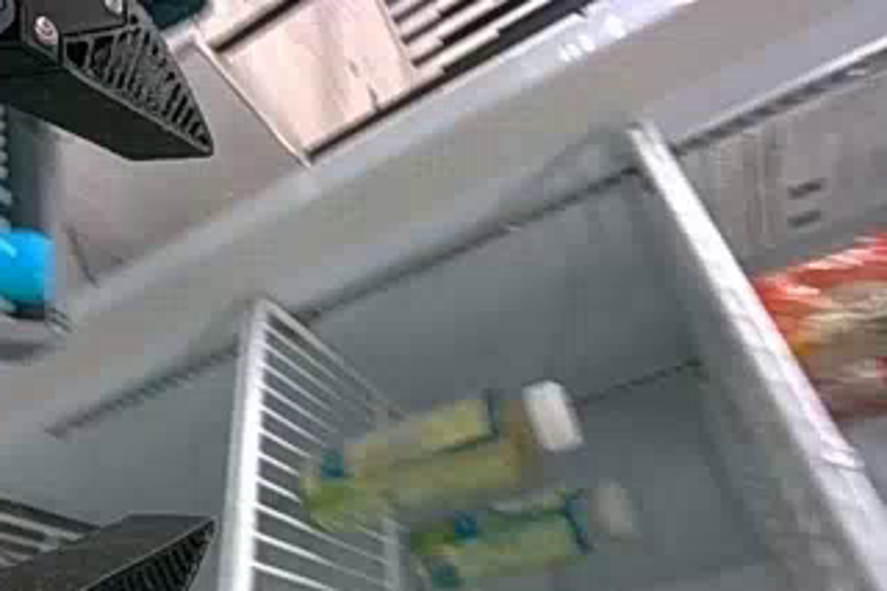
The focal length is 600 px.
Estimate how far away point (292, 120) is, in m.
1.263
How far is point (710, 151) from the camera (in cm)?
39.2
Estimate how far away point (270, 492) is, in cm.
38.4
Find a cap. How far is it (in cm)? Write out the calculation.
Location: (550, 409)
Endpoints: (541, 385), (562, 448)
Size in the image = √((562 - 541)² + (448 - 385)²) = 66 px
Physical size ≈ 3.8 cm
Distance from the camera = focal length · physical size / size in the image = 600 · 3.8 / 66 = 34.5 cm
